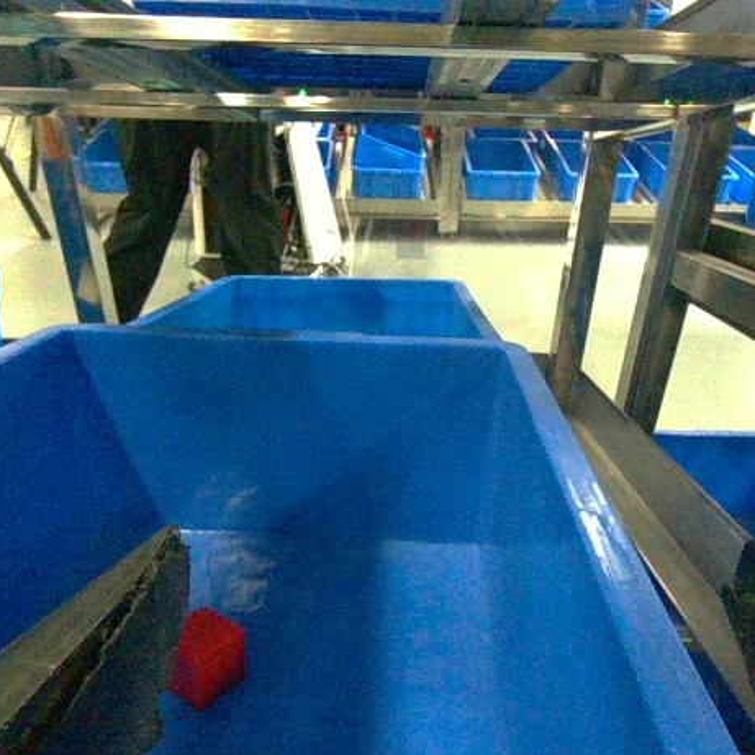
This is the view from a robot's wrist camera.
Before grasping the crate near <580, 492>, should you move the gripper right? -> Yes
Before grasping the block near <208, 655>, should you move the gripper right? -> No
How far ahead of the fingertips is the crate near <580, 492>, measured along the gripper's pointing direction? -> 5.6 inches
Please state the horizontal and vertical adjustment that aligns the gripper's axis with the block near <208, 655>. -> Left 4.7 inches; down 9.0 inches
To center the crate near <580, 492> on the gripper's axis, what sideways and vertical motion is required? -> Right 2.5 inches; down 3.8 inches
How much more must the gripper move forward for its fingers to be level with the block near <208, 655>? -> 6.5 inches
